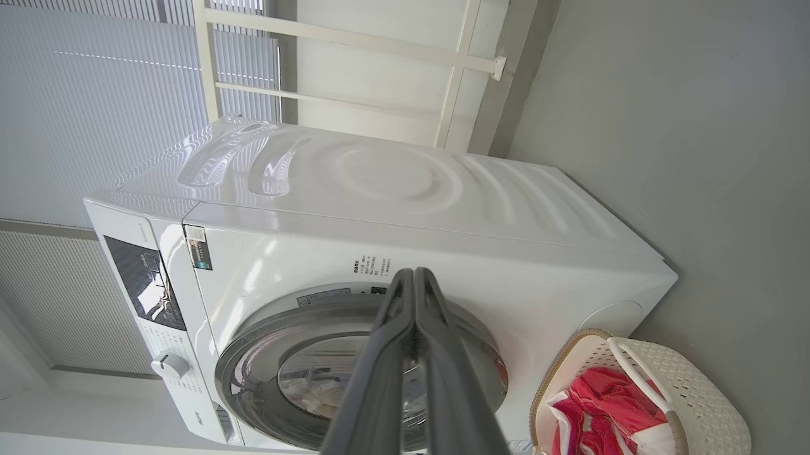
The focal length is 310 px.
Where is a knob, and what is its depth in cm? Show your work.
Location: (169, 365)
Edges: (158, 354), (180, 376)
Apparent size = sqrt((180 - 158)^2 + (376 - 354)^2) = 31 px
Actual size ≈ 5.5 cm
Depth = focal length * actual size / apparent size = 310 * 5.5 / 31 = 55.0 cm
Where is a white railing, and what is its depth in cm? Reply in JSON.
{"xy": [209, 16], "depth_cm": 98.5}
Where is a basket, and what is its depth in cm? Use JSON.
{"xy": [707, 424], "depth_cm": 33.1}
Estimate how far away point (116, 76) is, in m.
1.230
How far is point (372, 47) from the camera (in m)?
1.143
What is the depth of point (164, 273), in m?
0.426
